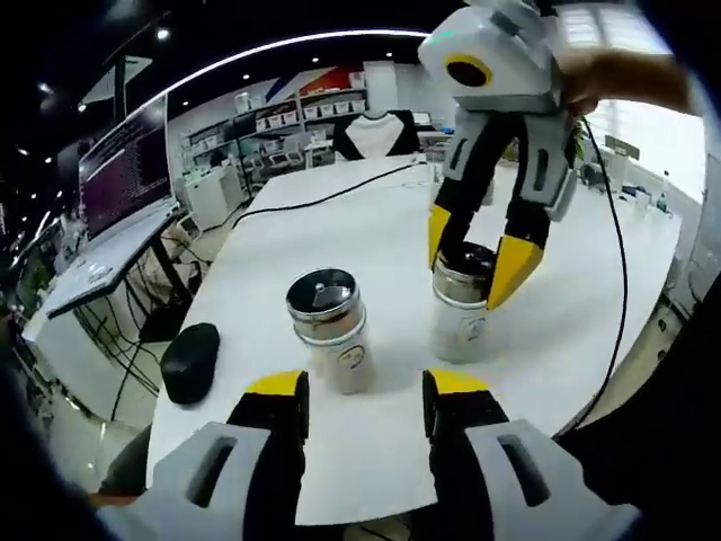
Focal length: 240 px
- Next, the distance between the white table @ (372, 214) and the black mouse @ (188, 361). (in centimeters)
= 39.5
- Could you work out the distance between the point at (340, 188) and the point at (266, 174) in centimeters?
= 426.6
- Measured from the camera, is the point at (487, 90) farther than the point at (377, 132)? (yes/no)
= no
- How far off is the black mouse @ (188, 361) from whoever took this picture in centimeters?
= 16.7
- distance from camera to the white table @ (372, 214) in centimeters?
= 45.9
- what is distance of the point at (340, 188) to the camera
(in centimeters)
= 65.4
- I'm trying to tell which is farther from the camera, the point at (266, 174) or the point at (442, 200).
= point at (266, 174)
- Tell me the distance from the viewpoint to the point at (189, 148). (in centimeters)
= 371.4
